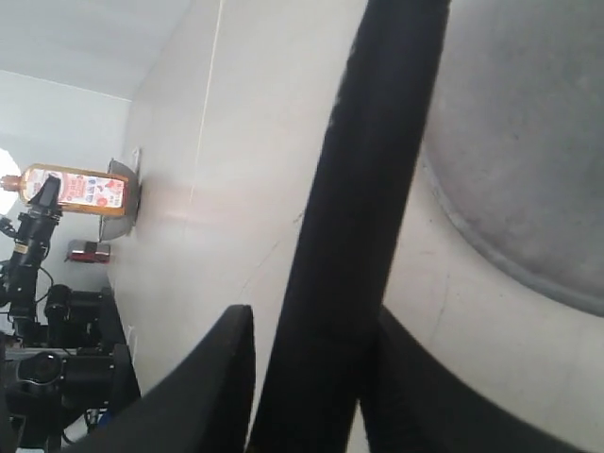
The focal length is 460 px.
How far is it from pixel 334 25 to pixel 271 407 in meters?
0.295

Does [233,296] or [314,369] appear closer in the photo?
[314,369]

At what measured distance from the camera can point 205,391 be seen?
77 millimetres

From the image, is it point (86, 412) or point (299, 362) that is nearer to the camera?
point (299, 362)

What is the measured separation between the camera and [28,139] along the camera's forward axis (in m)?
1.349

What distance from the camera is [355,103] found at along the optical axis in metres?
0.096

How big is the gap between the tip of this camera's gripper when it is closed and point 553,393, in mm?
91

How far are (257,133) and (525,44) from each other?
29.2cm

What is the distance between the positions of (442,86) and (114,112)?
55.30 inches

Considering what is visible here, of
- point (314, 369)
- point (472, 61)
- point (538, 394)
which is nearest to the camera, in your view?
point (314, 369)

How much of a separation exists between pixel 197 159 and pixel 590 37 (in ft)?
1.770

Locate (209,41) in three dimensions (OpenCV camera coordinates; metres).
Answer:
(-0.131, -0.244, 0.674)

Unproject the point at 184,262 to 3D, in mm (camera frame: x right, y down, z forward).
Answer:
(-154, 70, 617)

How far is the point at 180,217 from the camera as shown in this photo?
68.2 cm

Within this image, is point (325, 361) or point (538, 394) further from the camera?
point (538, 394)

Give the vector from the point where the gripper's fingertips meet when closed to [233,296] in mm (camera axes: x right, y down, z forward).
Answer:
(-64, 46, 308)

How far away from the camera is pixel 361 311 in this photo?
3.67 inches

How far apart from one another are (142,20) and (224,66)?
0.392 metres

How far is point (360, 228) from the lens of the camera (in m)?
0.093

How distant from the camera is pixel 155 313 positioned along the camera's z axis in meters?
0.740

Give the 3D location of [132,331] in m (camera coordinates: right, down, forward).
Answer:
(-0.330, 0.238, 0.918)

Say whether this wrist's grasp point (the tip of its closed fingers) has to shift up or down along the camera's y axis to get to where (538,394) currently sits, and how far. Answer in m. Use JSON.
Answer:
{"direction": "down", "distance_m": 0.028}

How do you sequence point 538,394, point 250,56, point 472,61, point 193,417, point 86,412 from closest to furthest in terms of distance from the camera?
point 193,417, point 538,394, point 472,61, point 250,56, point 86,412

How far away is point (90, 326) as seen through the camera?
3.967 ft

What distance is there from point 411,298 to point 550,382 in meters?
0.072

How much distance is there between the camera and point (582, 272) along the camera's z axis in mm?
140

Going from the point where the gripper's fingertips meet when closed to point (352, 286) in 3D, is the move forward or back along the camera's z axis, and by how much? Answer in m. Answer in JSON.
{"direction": "back", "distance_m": 0.027}
